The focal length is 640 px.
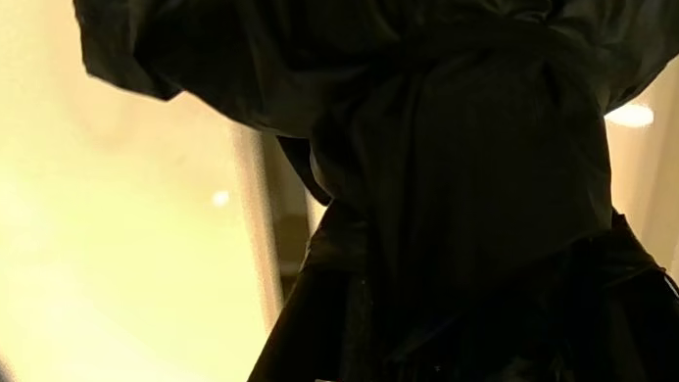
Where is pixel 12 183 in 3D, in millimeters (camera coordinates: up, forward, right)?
(3, 309, -148)

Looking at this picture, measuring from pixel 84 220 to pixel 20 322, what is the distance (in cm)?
8.3

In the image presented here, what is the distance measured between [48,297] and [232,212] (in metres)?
0.12

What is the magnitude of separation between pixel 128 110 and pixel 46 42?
0.133 ft

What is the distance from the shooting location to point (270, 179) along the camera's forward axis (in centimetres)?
28.2

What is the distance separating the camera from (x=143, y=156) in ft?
0.94

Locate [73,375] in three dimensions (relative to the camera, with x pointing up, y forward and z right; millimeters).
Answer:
(-101, 356, -142)

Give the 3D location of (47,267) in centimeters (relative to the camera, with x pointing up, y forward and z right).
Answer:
(-3.8, 32.6, -14.1)

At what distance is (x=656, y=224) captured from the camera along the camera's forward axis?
329mm

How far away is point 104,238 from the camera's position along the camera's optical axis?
12.22 inches

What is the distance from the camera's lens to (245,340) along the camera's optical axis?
1.043ft

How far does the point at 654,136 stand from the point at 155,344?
280 millimetres

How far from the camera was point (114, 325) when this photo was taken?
1.094 feet

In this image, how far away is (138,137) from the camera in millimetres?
283

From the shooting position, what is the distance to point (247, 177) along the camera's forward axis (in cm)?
28.0

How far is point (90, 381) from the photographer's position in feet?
1.17

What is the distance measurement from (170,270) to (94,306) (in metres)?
0.05

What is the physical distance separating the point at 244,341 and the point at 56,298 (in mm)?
98
